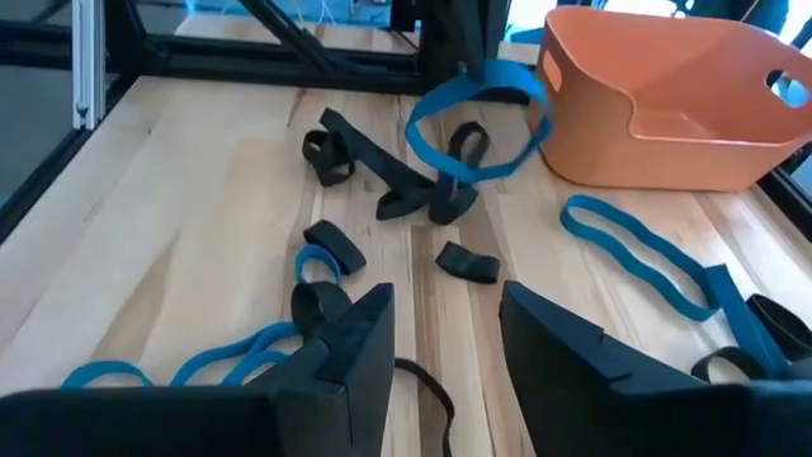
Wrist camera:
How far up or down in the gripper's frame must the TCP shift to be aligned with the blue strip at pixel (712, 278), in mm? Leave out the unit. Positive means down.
105
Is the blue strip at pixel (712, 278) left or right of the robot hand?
right
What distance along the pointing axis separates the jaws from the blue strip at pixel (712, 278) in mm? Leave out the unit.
212
